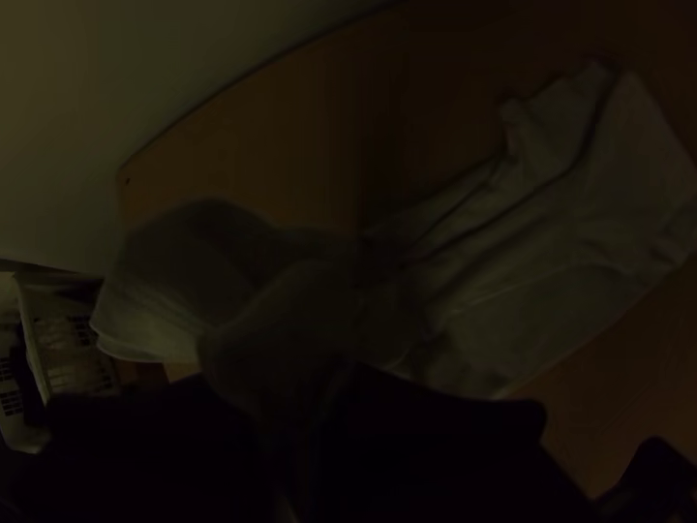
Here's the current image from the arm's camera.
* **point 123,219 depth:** 0.36 m
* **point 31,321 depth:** 0.45 m
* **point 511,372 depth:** 0.26 m
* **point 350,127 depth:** 0.31 m
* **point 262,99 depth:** 0.33 m
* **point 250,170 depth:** 0.33 m
